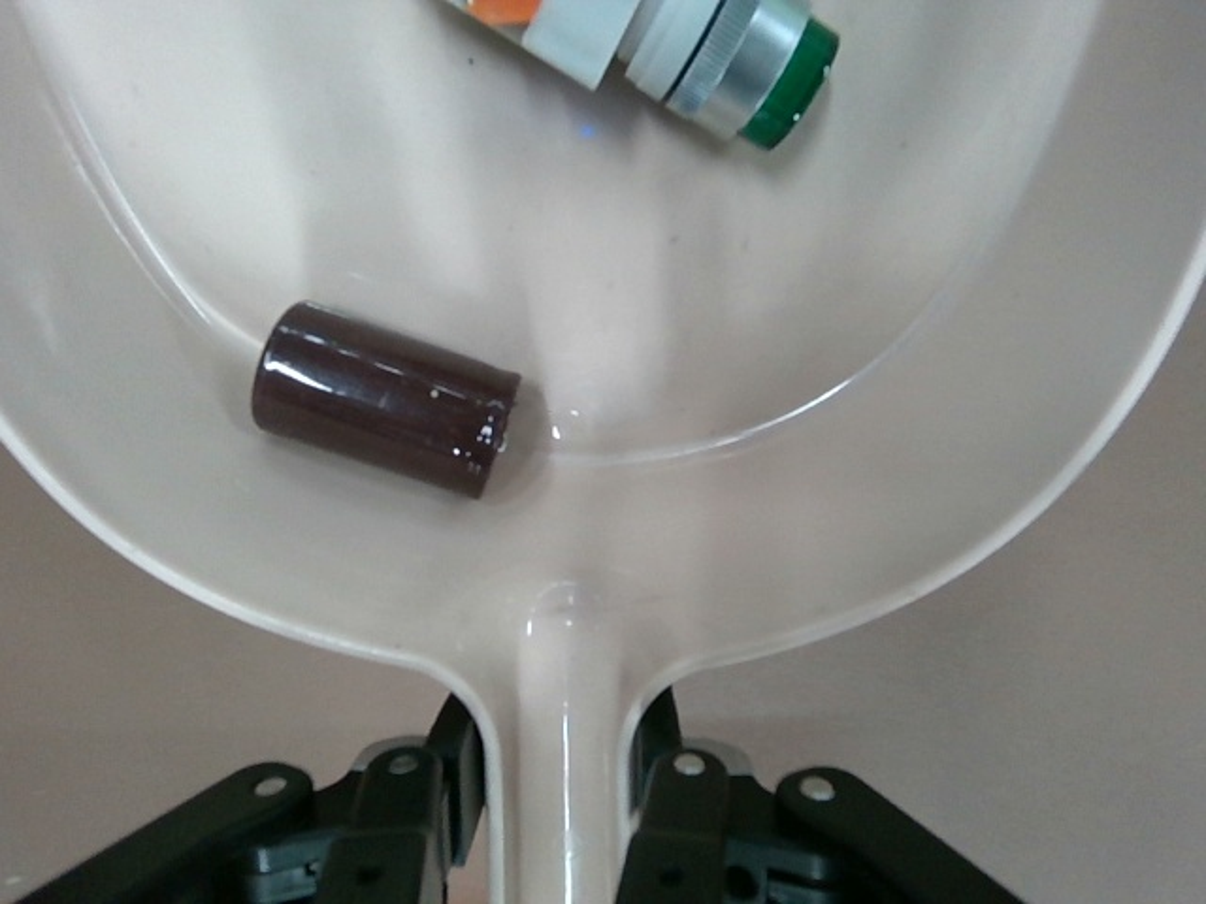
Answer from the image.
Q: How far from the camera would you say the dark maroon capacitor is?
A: 159 mm.
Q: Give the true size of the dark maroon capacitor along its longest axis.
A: 53 mm.
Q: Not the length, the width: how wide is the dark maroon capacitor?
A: 29 mm.
